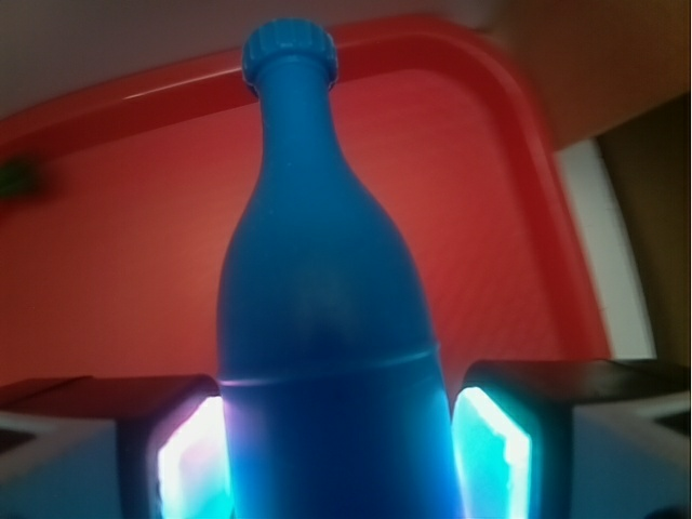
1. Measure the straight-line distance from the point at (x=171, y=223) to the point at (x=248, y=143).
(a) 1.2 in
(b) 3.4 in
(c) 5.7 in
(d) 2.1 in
(d)
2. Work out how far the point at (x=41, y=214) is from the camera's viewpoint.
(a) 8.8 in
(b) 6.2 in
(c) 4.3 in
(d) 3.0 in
(b)
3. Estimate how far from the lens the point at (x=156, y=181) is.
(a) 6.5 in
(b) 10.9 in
(a)
